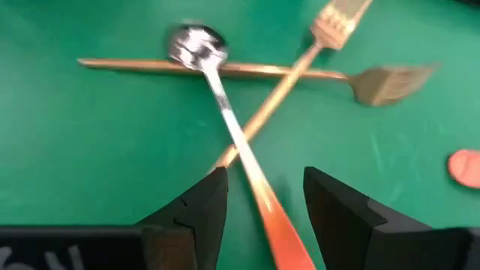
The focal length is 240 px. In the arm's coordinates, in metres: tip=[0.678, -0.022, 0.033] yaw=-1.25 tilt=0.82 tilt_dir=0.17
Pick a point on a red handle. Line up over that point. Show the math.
Red handle: at (282, 232)
Spot straight below the gripper: (267, 177)
Gap right in the image ~ 0.005 m
Gap up in the image ~ -0.023 m
Image right, in the arm's axes = (cos(yaw), sin(yaw)) = (cos(-1.25), sin(-1.25)) = (0.315, -0.949)
Image up, in the arm's axes = (-sin(yaw), cos(yaw)) = (0.949, 0.315)
Move = gap right * image right + gap up * image up = 0.005 * (0.315, -0.949) + (-0.023) * (0.949, 0.315) = (-0.020, -0.012) m
New position = tip + move = (0.678, -0.022) + (-0.020, -0.012) = (0.658, -0.034) m
Distance to move = sqrt((-0.020)**2 + (-0.012)**2) = 0.023 m
Already lined up (within 0.02 m)? 0.023 >= 0.02, so no
